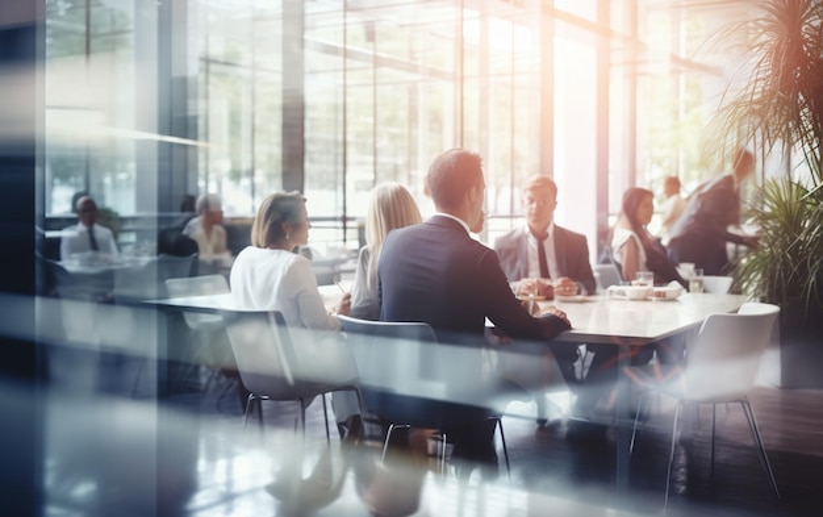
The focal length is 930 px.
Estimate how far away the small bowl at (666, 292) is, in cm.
465.2
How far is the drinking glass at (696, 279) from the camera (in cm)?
509.0
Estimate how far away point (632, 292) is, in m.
4.633
